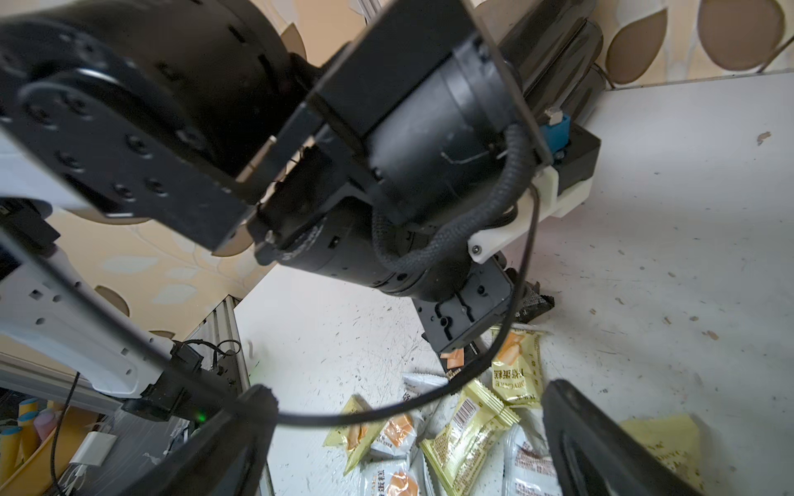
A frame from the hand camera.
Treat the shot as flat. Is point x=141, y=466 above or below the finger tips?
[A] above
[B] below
B
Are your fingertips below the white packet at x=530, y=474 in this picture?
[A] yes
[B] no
B
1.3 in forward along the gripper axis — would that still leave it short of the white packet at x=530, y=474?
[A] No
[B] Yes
B
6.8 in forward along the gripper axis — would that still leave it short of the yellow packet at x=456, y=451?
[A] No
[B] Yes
A
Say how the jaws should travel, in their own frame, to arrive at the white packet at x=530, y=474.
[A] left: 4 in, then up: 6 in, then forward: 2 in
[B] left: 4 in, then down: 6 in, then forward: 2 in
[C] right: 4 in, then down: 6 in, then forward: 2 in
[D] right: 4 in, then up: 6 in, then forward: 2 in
C
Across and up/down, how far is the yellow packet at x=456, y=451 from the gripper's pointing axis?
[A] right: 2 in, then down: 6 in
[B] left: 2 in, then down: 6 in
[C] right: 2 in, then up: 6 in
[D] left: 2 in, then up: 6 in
A
